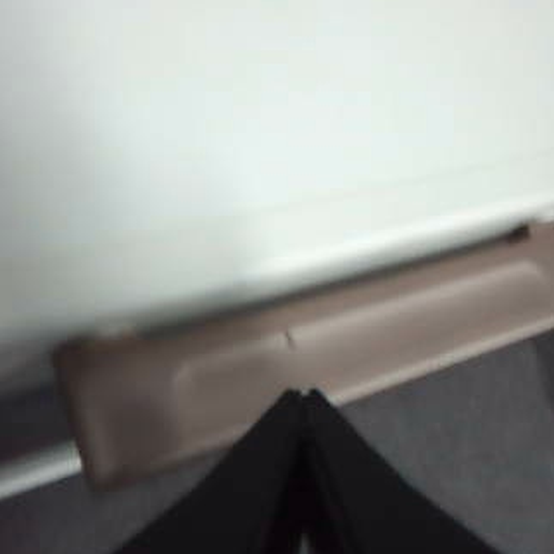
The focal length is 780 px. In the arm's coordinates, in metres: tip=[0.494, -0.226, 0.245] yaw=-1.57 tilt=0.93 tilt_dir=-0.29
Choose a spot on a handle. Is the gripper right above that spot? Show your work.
Handle: at (340, 346)
Going straight down, the gripper lands at: (268, 477)
Offset right in the image ≈ 0.020 m
Offset up in the image ≈ 0.033 m
Image right, in the arm's axes = (cos(yaw), sin(yaw)) = (cos(-1.57), sin(-1.57)) = (0.001, -1.000)
Image up, in the arm's axes = (-sin(yaw), cos(yaw)) = (1.000, 0.001)
Move = offset right × image right + offset up × image up = 0.020 × (0.001, -1.000) + 0.033 × (1.000, 0.001) = (0.033, -0.020) m
New position = tip + move = (0.494, -0.226) + (0.033, -0.020) = (0.527, -0.246) m
Distance to move = √(0.033² + (-0.020)²) = 0.039 m
Lined up (within 0.02 m)? 0.039 ≥ 0.02, so no
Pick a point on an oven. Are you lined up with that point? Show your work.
Oven: at (220, 68)
Going straight down, the gripper lands at: (268, 477)
Offset right in the image ≈ -0.015 m
Offset up in the image ≈ 0.087 m
Image right, in the arm's axes = (cos(yaw), sin(yaw)) = (cos(-1.57), sin(-1.57)) = (0.001, -1.000)
Image up, in the arm's axes = (-sin(yaw), cos(yaw)) = (1.000, 0.001)
Move = offset right × image right + offset up × image up = -0.015 × (0.001, -1.000) + 0.087 × (1.000, 0.001) = (0.087, 0.015) m
New position = tip + move = (0.494, -0.226) + (0.087, 0.015) = (0.581, -0.211) m
Distance to move = √(0.087² + 0.015²) = 0.088 m
Lined up (within 0.02 m)? 0.088 ≥ 0.02, so no
